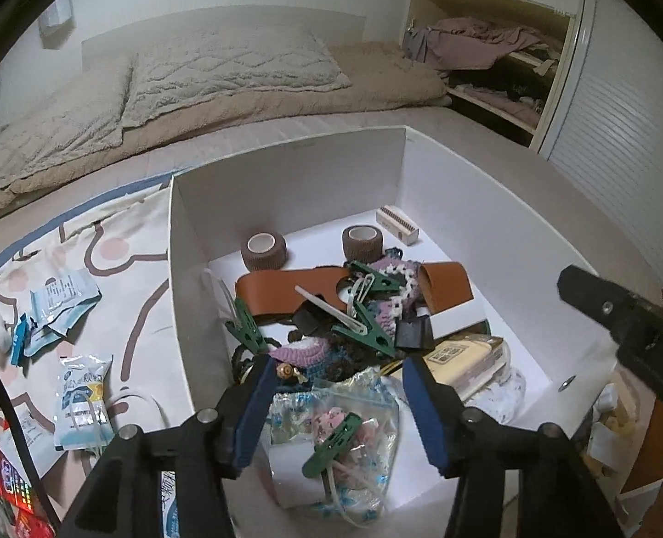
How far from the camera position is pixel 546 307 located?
0.196m

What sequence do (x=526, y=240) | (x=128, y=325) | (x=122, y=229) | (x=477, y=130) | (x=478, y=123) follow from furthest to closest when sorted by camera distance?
1. (x=478, y=123)
2. (x=477, y=130)
3. (x=122, y=229)
4. (x=128, y=325)
5. (x=526, y=240)

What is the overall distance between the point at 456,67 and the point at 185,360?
51.99 inches

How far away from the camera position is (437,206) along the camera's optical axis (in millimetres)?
301

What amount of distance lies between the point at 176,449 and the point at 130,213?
36.9cm

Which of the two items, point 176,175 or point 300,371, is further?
point 176,175

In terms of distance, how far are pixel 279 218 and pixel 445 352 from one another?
8.72 inches

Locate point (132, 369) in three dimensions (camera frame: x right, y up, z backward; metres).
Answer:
(-0.182, -0.087, -0.197)

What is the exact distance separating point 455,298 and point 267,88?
2.463 feet

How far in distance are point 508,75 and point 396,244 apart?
1.144 m

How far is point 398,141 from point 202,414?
325mm

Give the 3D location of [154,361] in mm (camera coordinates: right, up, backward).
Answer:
(-160, -80, -207)

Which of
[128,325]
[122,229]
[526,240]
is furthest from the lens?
[122,229]

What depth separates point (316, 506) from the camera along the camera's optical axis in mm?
138

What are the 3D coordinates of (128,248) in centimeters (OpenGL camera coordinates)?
(-26.5, 3.3, -30.1)

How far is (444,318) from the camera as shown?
0.211 metres

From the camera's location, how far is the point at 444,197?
0.936 ft

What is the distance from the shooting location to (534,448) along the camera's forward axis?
5.3 cm

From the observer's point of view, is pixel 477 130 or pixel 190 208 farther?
pixel 477 130

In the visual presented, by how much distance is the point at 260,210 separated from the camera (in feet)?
0.960

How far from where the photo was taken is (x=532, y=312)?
213 millimetres

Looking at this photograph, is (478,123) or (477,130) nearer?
(477,130)

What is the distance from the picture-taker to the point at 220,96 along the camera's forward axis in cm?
62.1
